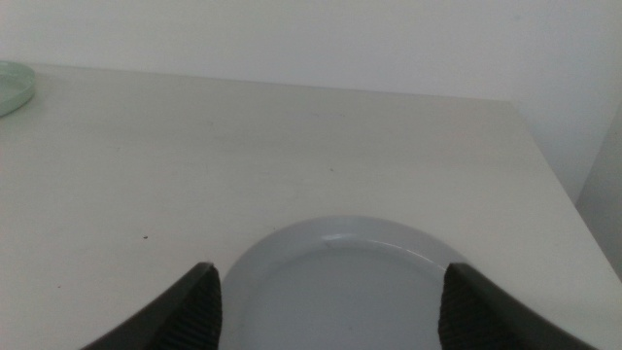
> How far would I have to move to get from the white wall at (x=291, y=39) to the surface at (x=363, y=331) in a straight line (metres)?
Around 0.44 m
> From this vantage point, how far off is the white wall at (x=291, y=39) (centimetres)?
Around 60 cm
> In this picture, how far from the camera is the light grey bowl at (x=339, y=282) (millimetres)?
Around 309 mm
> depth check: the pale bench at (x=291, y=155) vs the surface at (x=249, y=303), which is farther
The pale bench at (x=291, y=155)
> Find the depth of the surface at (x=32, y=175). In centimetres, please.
Around 41 cm
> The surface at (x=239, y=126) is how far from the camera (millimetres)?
Around 519 mm
